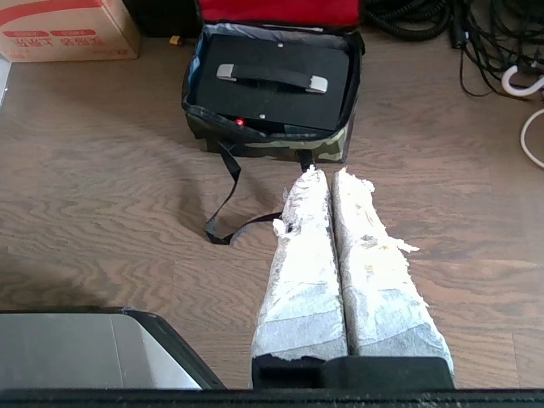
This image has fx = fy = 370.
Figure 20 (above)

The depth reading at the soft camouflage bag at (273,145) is 0.614m.
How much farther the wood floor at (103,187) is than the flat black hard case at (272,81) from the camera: 0.143m.
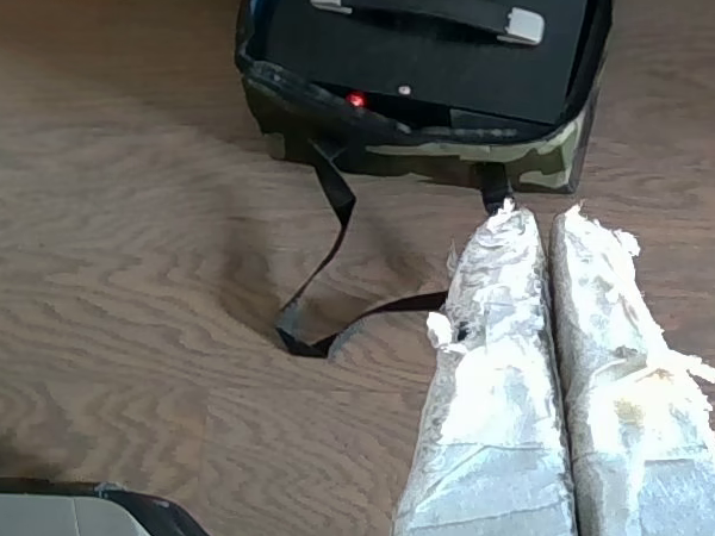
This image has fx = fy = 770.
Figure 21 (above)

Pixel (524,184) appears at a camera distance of 0.702m.
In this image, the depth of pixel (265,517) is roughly 0.683m.
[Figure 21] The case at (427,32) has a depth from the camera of 0.640m.
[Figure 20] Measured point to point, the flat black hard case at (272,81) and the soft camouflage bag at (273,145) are 0.116m apart.
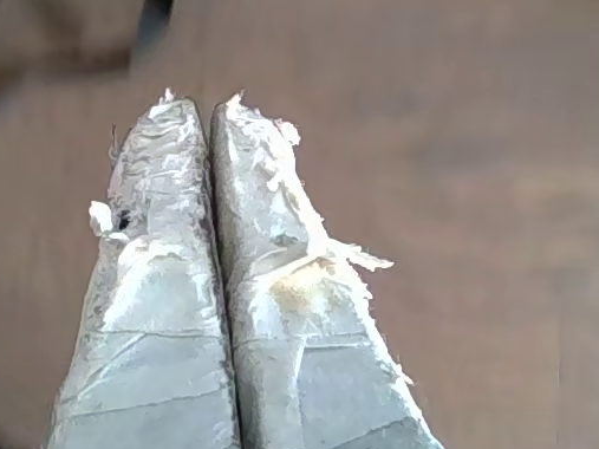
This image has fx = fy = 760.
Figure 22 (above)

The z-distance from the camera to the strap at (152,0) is 0.605m.
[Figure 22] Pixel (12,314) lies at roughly 0.638m from the camera.
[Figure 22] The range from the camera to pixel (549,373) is 0.740m.
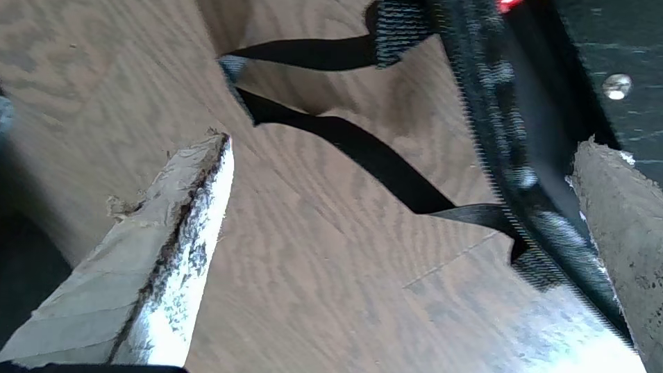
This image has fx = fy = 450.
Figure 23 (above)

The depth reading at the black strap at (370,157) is 0.319m.
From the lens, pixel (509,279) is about 0.370m away.
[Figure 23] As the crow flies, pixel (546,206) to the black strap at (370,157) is 0.175m.
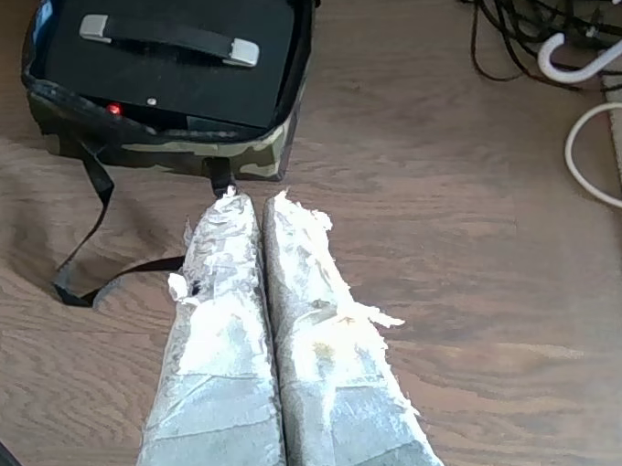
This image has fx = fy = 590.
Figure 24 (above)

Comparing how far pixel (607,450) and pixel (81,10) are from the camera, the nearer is pixel (81,10).
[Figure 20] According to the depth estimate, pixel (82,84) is 0.858m from the camera.
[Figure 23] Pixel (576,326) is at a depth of 0.380m.
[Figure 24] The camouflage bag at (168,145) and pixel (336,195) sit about 0.246m from each other.
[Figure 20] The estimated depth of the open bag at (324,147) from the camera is 0.622m.
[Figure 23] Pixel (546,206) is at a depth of 0.154m.
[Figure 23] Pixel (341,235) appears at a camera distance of 0.389m.
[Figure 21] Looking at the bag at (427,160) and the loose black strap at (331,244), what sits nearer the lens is the bag.
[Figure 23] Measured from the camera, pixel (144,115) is 0.372m away.
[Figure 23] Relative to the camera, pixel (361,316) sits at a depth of 0.434m.
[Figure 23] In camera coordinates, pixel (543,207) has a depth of 0.154m.
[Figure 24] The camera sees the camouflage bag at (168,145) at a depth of 0.592m.
